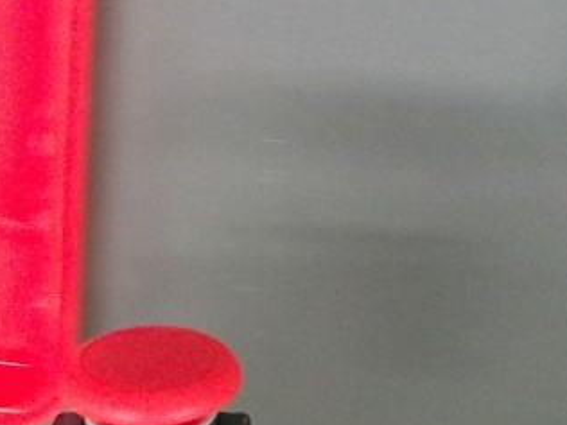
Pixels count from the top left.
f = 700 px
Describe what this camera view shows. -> A plain grey surface with faint darker bands fills most of the view. A glossy red object runs along the left edge, and a rounded red cap sits near the bottom left. Small dark shapes show at the bottom edge beside the cap.
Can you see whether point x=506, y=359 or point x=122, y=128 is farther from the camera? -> Point x=506, y=359 is deeper.
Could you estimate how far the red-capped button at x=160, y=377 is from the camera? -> The red-capped button at x=160, y=377 sits about 143 mm away.
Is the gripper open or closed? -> It can't be told from this view.
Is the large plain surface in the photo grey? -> Yes, the large plain surface is grey.
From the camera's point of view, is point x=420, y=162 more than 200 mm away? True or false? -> True.
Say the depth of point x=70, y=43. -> Around 310 mm.
